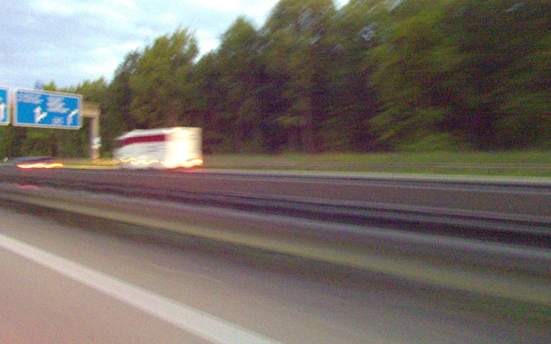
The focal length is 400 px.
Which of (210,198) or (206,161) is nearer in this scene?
(210,198)

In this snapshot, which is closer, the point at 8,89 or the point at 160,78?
the point at 8,89

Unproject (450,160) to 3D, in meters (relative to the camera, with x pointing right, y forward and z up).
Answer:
(13.11, 30.73, 0.85)

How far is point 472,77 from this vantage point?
43587 mm

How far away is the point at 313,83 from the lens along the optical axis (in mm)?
49896

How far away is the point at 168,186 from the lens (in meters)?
5.66

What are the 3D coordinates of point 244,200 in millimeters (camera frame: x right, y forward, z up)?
(-544, 6847, -466)

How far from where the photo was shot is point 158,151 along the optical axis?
36.7m

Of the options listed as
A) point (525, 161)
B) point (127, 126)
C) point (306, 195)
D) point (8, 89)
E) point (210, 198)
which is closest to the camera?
point (306, 195)

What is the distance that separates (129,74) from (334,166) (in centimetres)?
4639

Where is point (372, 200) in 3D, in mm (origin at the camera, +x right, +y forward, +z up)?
(906, 3812, -261)

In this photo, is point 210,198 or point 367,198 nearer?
point 367,198

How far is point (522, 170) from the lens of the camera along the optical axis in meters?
25.9

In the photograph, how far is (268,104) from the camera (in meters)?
56.2

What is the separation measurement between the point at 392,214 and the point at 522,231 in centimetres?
139

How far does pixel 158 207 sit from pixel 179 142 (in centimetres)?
2404

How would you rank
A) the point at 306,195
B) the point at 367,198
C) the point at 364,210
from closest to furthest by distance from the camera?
the point at 367,198
the point at 306,195
the point at 364,210

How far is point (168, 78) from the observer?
60677 mm

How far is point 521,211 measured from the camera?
3.06 m

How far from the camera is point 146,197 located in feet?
27.9

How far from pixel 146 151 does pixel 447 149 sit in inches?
1113

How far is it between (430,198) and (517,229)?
1.65 metres

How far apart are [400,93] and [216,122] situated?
38.9 metres
